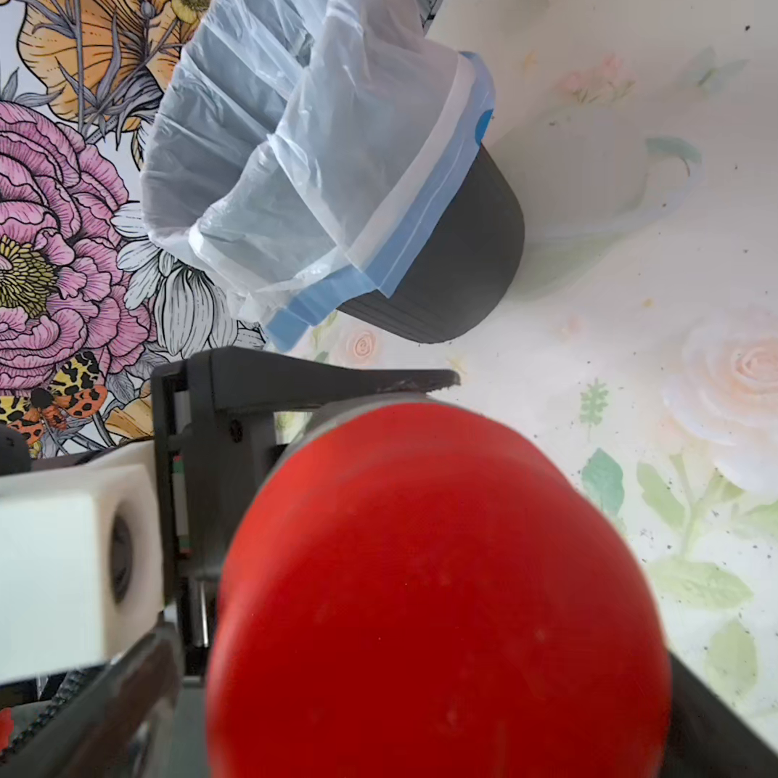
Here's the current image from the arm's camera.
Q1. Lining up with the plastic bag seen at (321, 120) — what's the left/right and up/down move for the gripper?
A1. 40 millimetres to the left, then 80 millimetres up

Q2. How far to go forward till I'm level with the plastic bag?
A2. approximately 217 millimetres

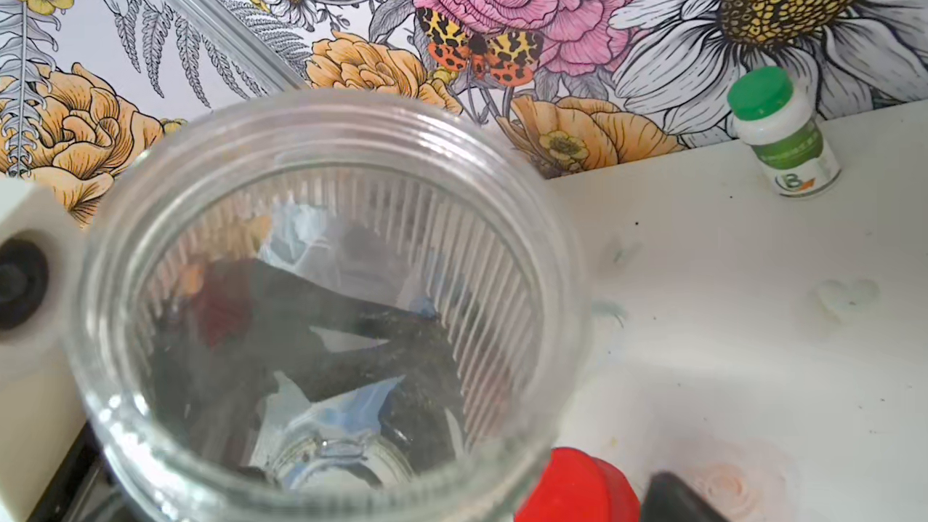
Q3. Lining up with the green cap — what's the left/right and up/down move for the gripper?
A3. 274 millimetres to the right, then 3 millimetres up

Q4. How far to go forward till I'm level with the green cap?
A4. approximately 312 millimetres

